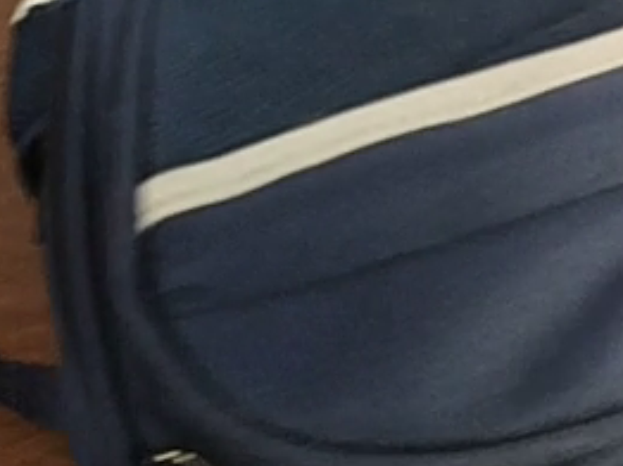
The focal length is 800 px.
Find the depth of the spot at [436, 53].
15 cm
Tell me the distance from the viewpoint to the spot at [293, 41].
15 cm
Can you tell how far the spot at [46, 362] is from the camera?
29 cm
So how far away from us is the spot at [5, 284] in this picture?
30 cm
